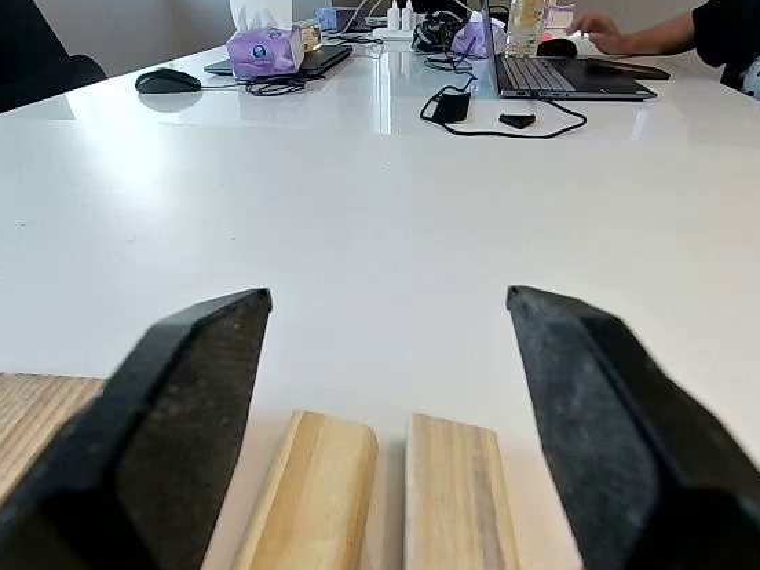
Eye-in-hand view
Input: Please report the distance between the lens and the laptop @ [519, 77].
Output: Approximately 69.1 cm.
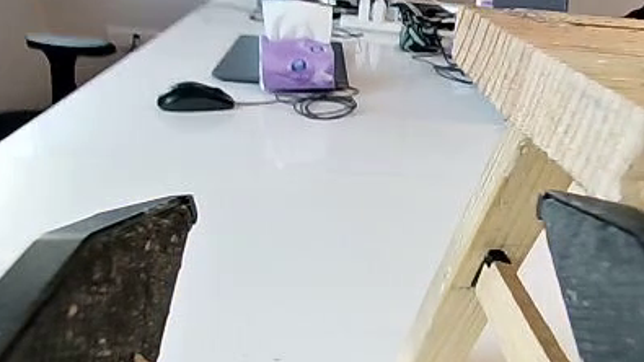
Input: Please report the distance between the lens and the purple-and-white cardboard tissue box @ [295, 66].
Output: Approximately 76.5 cm.
